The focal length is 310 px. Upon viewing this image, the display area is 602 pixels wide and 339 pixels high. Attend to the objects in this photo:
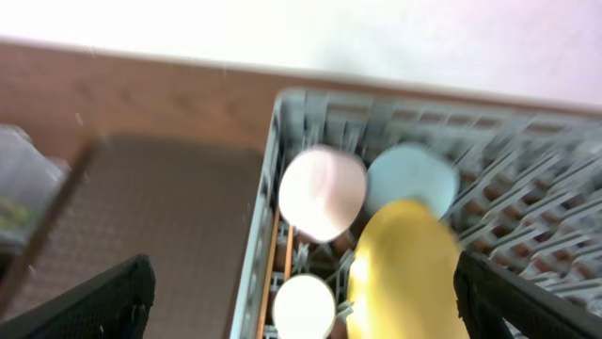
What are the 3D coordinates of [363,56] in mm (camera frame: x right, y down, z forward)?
(114, -194, 529)

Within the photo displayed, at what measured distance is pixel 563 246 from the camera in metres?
0.408

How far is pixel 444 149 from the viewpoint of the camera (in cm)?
47.3

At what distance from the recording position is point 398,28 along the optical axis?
0.475 metres

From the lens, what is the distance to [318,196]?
33.7 centimetres

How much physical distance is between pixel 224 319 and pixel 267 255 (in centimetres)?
9.4

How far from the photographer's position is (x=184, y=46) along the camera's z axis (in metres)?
0.574

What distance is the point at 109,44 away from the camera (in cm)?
60.0

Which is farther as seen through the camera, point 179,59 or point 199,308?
point 179,59

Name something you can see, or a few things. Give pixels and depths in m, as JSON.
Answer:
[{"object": "white bowl", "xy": [323, 193], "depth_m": 0.336}, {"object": "large brown serving tray", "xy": [141, 217], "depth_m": 0.441}, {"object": "grey rack", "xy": [282, 113], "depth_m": 0.428}]

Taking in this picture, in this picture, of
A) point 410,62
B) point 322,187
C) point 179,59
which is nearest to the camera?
point 322,187

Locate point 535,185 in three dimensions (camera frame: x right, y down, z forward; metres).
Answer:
(0.349, 0.027, 0.444)

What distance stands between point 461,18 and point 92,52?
2.219 feet

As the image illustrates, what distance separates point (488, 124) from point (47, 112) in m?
0.724

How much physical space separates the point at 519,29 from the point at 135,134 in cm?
61.6

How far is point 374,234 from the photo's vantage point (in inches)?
14.15

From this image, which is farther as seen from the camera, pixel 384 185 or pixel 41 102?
pixel 41 102

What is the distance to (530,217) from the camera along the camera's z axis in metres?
0.430
